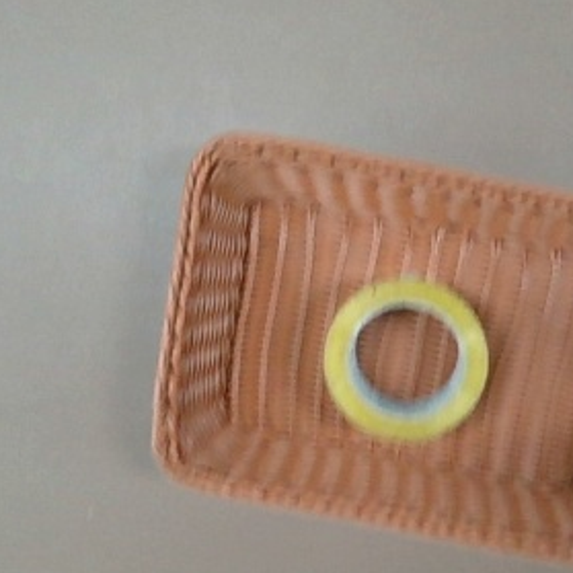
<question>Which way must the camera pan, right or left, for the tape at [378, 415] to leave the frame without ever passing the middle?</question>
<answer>left</answer>
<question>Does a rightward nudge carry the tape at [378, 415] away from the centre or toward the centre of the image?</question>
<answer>away from the centre</answer>
